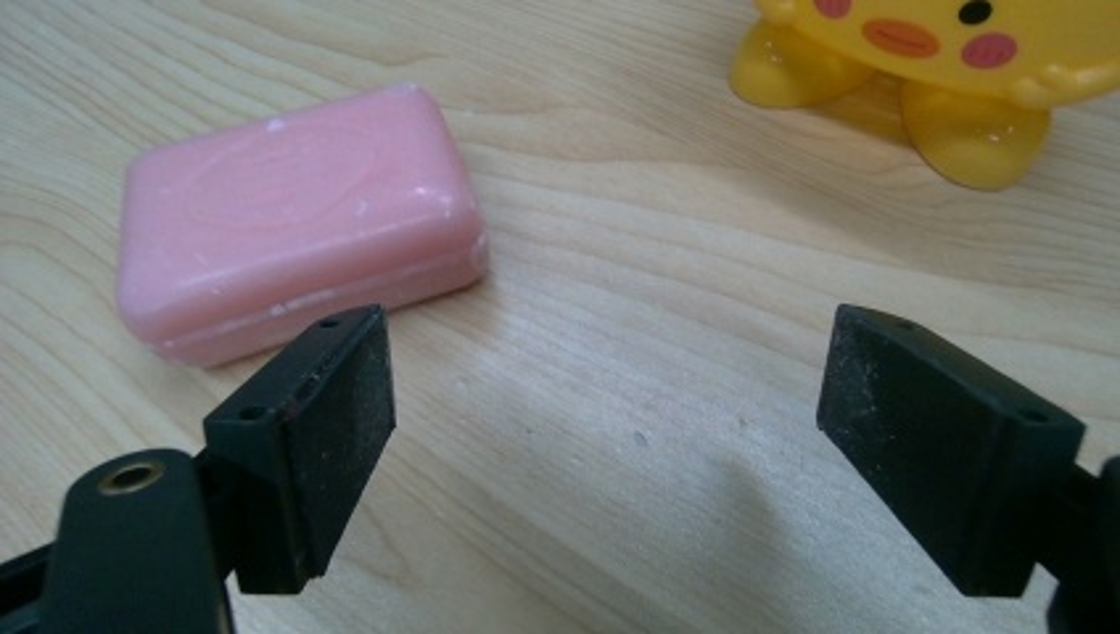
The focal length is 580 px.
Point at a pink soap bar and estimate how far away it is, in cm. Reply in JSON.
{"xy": [302, 215], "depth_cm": 12.2}
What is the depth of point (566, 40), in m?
0.20
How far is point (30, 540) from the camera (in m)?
0.11
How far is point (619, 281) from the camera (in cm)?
14.4
